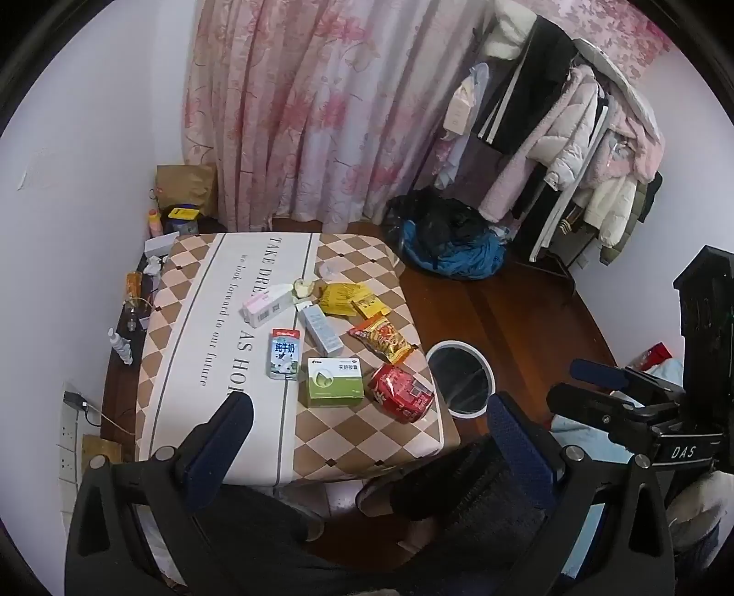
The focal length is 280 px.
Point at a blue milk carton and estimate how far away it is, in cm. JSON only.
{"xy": [284, 353], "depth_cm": 46.1}
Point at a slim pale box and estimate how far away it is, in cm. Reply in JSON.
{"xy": [320, 330], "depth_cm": 50.6}
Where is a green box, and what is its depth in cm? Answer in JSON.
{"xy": [332, 383], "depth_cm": 42.5}
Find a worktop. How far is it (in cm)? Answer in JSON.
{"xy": [193, 321], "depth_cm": 47.4}
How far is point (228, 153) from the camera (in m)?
0.81
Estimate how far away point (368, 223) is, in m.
1.55
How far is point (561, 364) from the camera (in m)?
1.30
